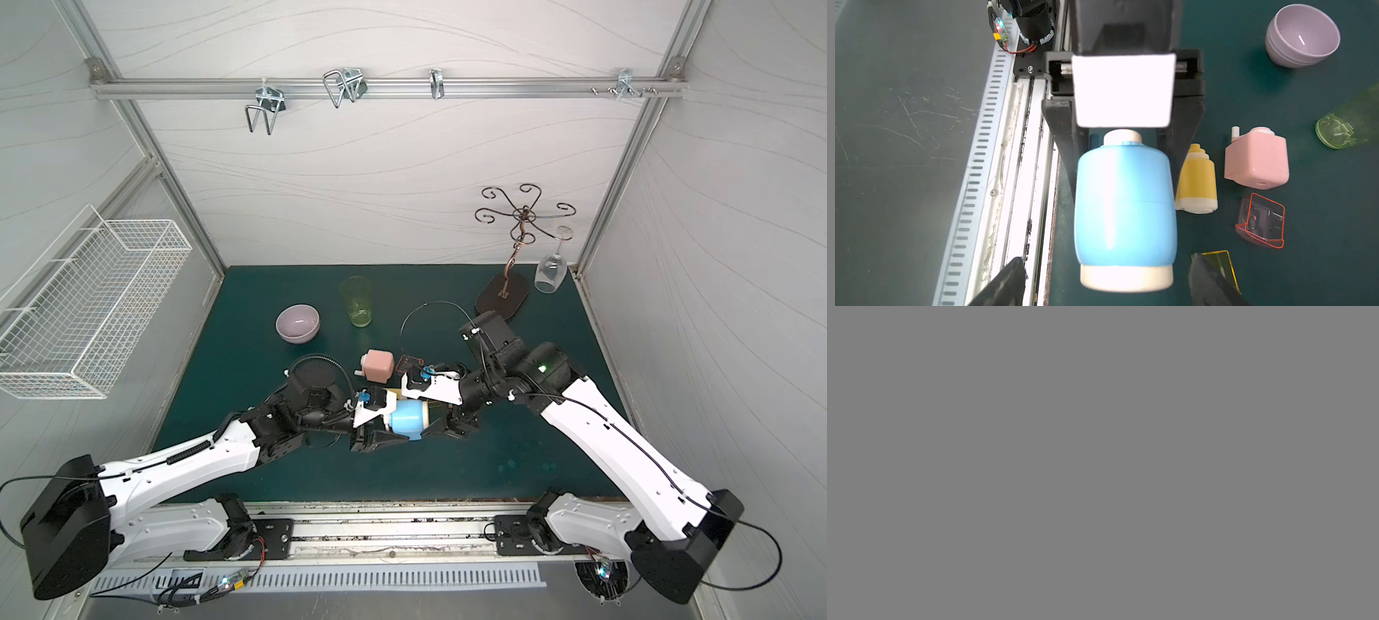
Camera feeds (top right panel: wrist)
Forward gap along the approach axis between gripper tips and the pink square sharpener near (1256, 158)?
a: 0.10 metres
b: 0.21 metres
b: 0.21 metres
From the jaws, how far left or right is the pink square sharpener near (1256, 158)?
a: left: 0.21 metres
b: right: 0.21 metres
b: right: 0.21 metres
